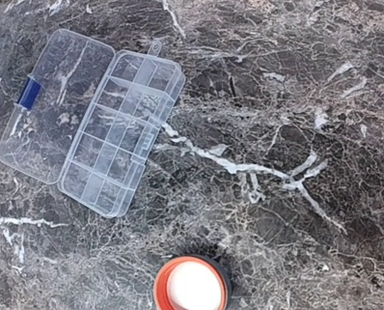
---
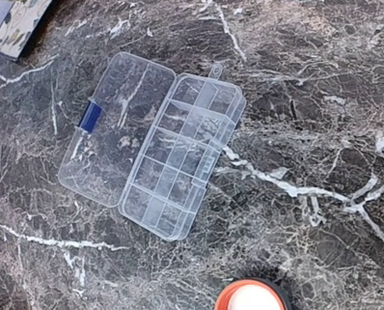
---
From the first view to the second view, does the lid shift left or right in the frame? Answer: Right
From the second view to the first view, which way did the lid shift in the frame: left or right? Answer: Left
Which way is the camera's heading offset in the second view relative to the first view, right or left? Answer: Left
